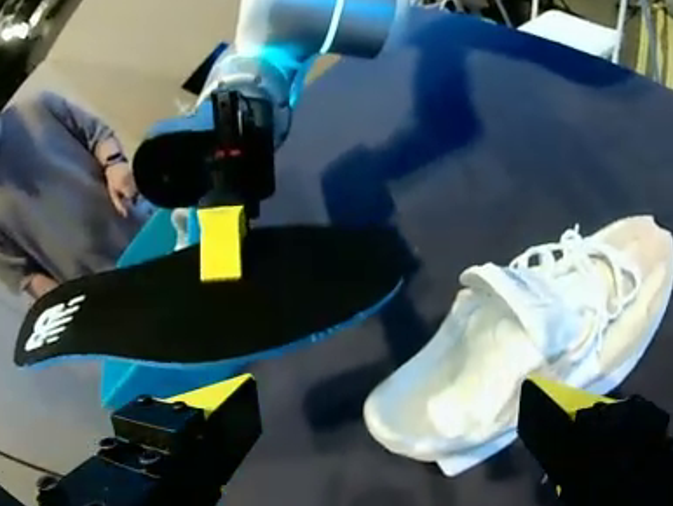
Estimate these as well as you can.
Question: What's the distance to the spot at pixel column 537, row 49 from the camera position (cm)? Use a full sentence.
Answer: Relative to the camera, the spot at pixel column 537, row 49 sits at a depth of 46.7 cm.

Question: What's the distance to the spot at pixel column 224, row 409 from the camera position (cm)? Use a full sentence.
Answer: Relative to the camera, the spot at pixel column 224, row 409 sits at a depth of 8.4 cm.

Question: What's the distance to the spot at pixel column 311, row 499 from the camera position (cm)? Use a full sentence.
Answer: Relative to the camera, the spot at pixel column 311, row 499 sits at a depth of 34.8 cm.

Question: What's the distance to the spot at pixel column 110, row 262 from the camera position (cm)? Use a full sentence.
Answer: Relative to the camera, the spot at pixel column 110, row 262 sits at a depth of 83.0 cm.

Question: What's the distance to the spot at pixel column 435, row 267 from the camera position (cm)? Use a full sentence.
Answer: Relative to the camera, the spot at pixel column 435, row 267 sits at a depth of 40.1 cm.

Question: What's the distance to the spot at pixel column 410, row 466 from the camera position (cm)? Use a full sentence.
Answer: Relative to the camera, the spot at pixel column 410, row 466 sits at a depth of 30.6 cm.

